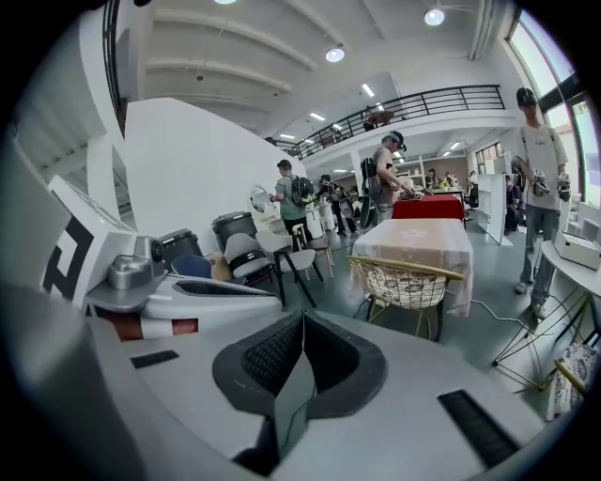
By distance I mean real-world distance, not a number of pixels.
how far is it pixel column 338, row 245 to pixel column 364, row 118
Looks like 4.45 meters.
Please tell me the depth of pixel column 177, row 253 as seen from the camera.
Estimated at 1.28 meters.
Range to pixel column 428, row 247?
Pixel column 428, row 247 sits about 0.54 meters away.
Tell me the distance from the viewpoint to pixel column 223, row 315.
Around 0.07 meters.
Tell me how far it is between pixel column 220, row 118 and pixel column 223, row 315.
Just about 3.65 meters.
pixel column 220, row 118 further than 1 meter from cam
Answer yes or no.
Yes.
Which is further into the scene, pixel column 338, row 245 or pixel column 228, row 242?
Pixel column 338, row 245, it's more distant.
